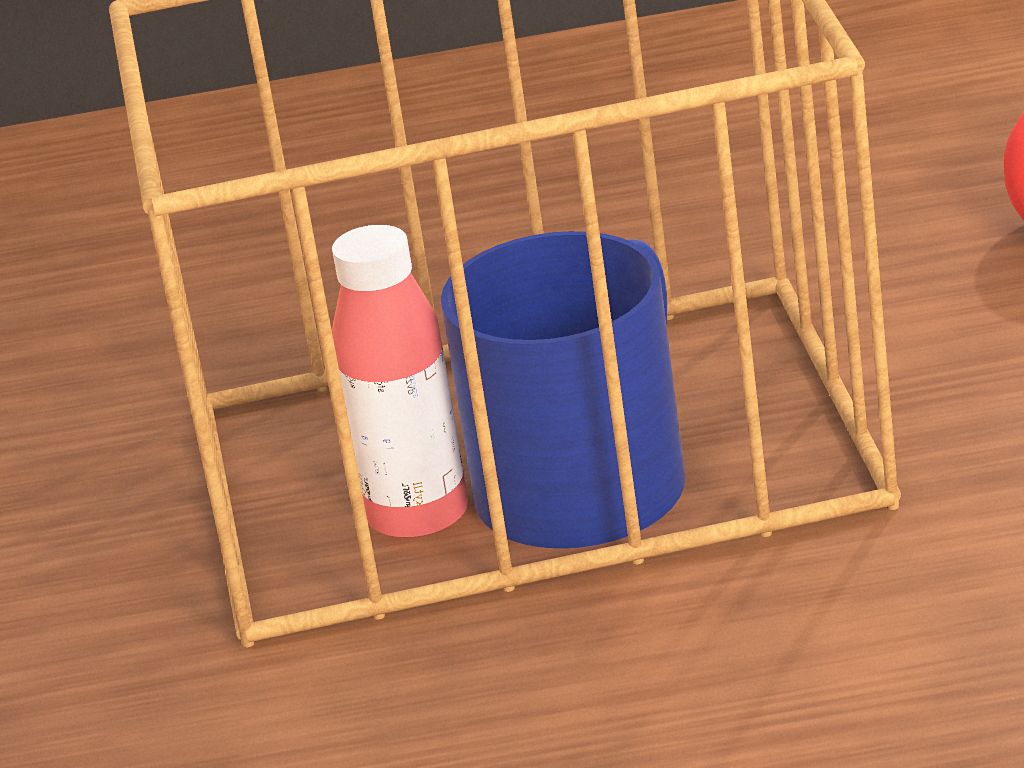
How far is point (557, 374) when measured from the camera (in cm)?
126.4

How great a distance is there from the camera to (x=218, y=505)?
4.080 ft

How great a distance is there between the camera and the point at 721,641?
1240mm

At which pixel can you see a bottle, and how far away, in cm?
(395,387), 129.2 cm

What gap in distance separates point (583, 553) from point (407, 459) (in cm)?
8.3

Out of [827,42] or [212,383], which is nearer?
[827,42]

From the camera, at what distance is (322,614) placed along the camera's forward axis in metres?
1.28

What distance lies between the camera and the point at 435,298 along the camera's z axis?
58.84 inches

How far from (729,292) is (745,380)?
0.639 ft

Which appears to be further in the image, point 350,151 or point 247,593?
point 350,151

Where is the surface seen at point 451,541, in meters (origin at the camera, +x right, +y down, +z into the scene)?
(-0.025, 0.064, 1.323)

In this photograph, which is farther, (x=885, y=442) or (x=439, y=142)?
(x=885, y=442)

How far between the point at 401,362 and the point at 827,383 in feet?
0.65

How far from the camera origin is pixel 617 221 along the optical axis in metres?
1.53

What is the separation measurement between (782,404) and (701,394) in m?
0.04

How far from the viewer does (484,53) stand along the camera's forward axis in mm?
1709

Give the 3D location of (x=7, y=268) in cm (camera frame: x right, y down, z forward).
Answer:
(-24.5, -5.6, 157.5)

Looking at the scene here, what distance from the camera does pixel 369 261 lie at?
1270mm
